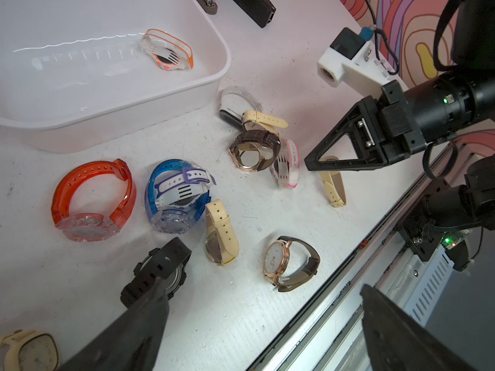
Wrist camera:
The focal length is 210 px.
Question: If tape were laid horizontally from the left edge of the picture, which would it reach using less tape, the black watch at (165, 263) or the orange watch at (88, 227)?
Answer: the orange watch

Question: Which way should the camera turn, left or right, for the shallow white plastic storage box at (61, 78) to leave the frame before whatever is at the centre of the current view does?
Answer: right

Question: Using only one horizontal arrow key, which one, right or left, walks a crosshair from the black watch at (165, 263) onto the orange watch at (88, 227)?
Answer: left

